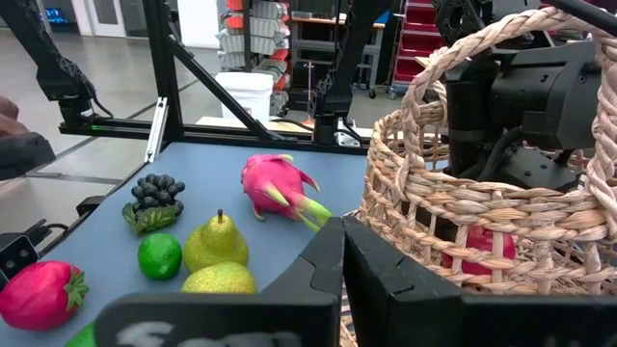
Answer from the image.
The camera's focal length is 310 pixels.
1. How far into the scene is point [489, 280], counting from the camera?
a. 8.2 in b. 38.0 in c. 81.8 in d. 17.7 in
a
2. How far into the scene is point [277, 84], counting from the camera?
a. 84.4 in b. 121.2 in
b
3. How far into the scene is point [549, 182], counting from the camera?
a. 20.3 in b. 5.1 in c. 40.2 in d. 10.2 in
d
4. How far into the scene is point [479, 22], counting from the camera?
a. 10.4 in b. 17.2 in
a
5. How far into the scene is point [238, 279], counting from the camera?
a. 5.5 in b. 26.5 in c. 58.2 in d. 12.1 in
d
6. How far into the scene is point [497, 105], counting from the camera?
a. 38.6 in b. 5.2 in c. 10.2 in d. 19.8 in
c
